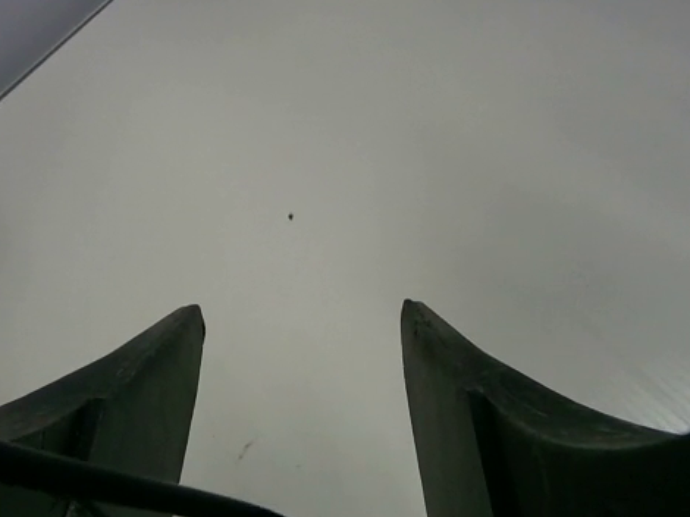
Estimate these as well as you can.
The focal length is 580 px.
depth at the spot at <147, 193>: 0.42 m
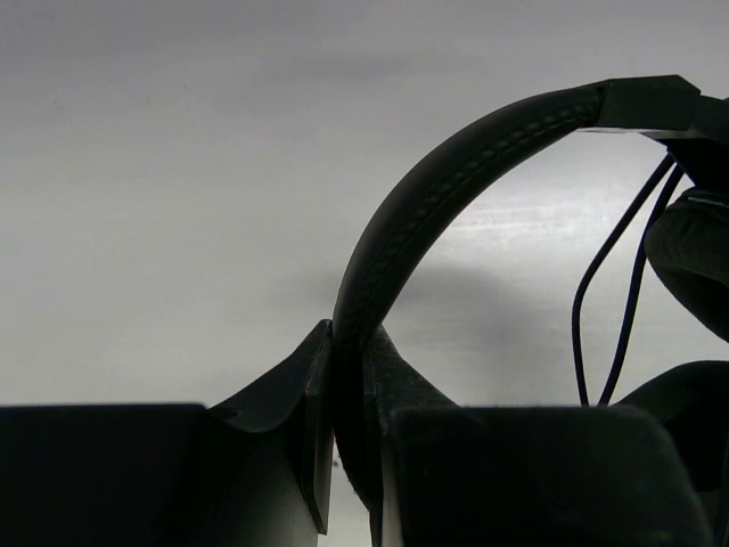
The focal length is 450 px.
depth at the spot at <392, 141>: 0.32 m
